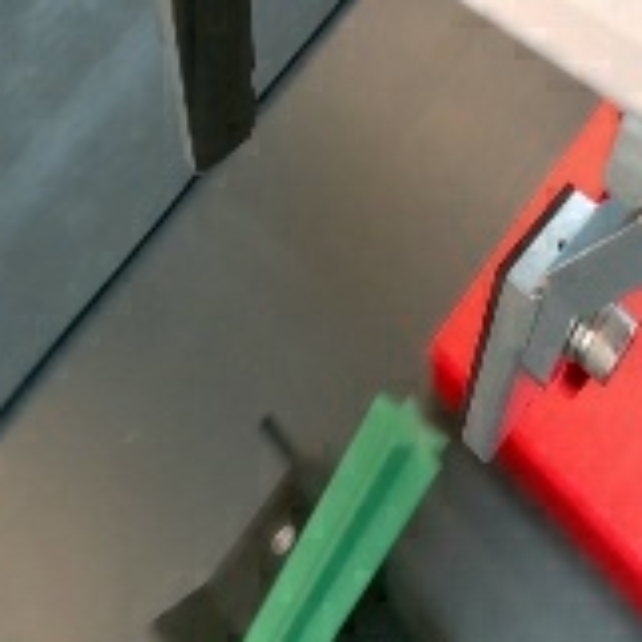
the point at (360, 572)–the point at (277, 408) distance (centimeters):
13
3D dist the point at (125, 524) to the point at (460, 129) (centimeters):
29
the point at (125, 524) depth (from camera) (centimeters):
38
true distance the point at (173, 472) to the point at (61, 340) (centimeters):
12
the point at (360, 572) observed depth (centimeters):
27
depth at the point at (277, 408) (centimeters):
38
